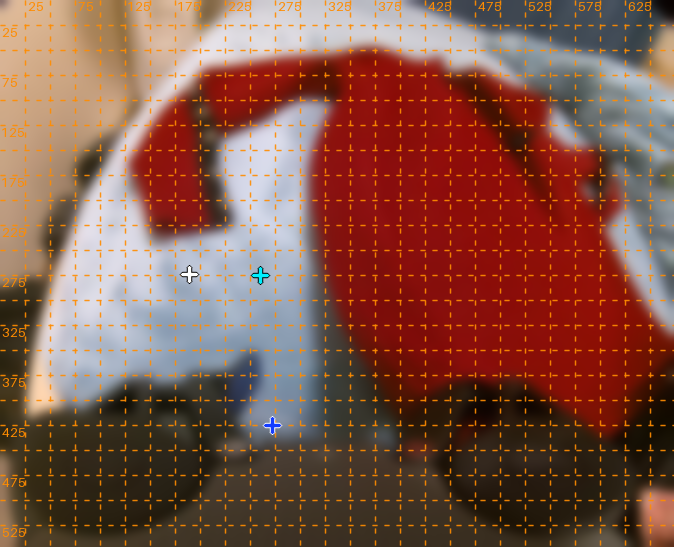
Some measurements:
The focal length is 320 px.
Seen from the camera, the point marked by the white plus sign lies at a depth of 22.0 cm.
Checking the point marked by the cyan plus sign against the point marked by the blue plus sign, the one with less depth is the point marked by the blue plus sign.
